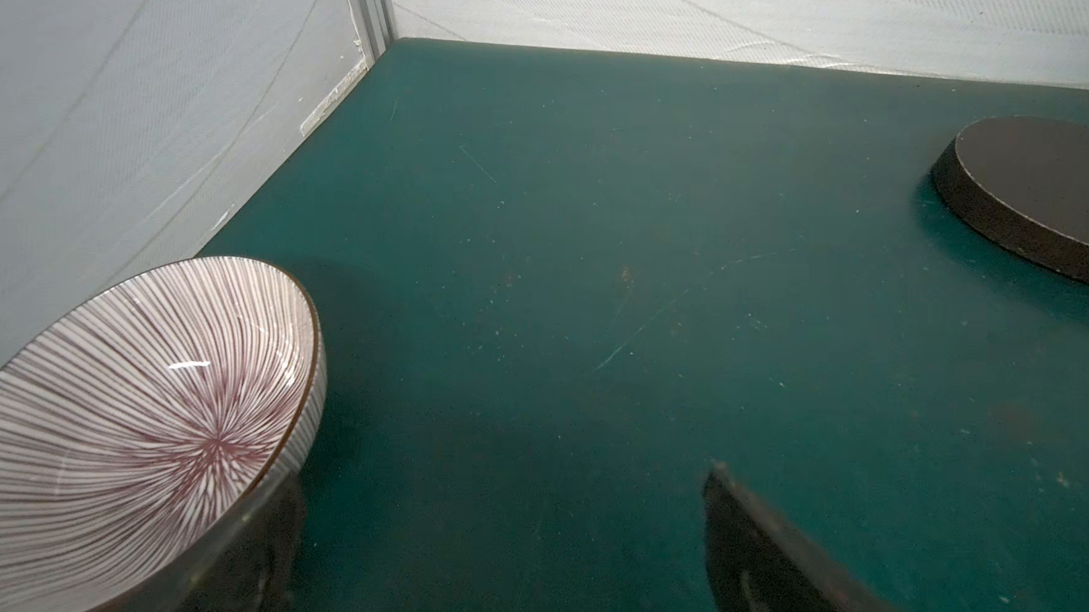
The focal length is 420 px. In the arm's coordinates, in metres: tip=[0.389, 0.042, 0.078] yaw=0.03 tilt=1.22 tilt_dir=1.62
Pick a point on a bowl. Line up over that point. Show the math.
Bowl: at (79, 420)
Going straight down, the gripper lands at: (517, 563)
Offset right in the picture ~ -0.167 m
Offset up in the picture ~ 0.040 m
Picture right, in the arm's axes = (cos(yaw), sin(yaw)) = (cos(0.03), sin(0.03)) = (1.000, 0.030)
Picture up, in the arm's axes = (-sin(yaw), cos(yaw)) = (-0.030, 1.000)
Move = offset right * picture right + offset up * picture up = -0.167 * (1.000, 0.030) + 0.040 * (-0.030, 1.000) = (-0.168, 0.035) m
Goal = tip + move = (0.389, 0.042) + (-0.168, 0.035) = (0.221, 0.077) m
Length of the move = sqrt((-0.168)**2 + 0.035**2) = 0.172 m
Lined up to begin with (within 0.02 m)? 0.172 >= 0.02, so no
